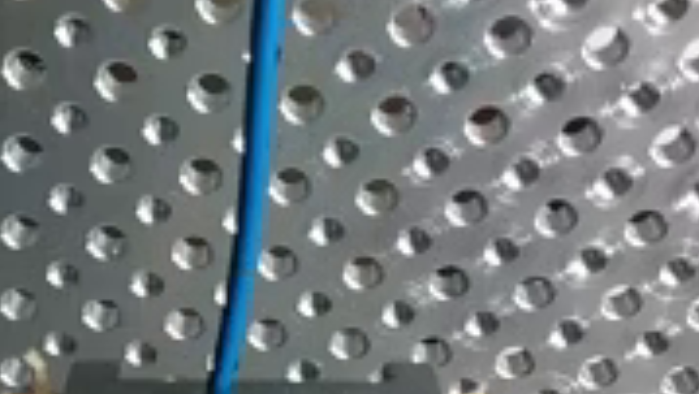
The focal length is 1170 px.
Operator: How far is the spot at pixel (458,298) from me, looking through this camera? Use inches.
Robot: The spot at pixel (458,298) sits about 11.0 inches away.
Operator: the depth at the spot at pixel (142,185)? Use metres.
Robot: Somewhere near 0.262 metres.
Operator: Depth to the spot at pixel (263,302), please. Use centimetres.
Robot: Roughly 27.8 centimetres.
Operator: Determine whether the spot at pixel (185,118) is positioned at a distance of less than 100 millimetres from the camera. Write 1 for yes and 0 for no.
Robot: 0
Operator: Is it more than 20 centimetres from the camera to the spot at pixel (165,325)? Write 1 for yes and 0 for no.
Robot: 1
